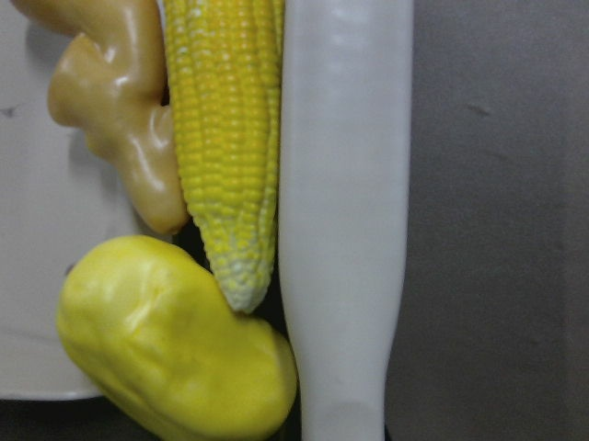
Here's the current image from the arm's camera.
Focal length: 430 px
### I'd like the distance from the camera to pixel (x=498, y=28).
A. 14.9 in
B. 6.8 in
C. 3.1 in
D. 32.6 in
B

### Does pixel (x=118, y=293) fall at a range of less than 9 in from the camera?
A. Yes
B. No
A

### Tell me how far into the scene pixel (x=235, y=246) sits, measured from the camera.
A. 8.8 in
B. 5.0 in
B

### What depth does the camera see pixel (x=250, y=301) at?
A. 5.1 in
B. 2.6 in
A

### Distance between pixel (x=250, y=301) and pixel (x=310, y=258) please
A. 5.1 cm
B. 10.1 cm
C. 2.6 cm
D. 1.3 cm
C

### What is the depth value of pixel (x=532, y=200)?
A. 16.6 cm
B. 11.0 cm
A

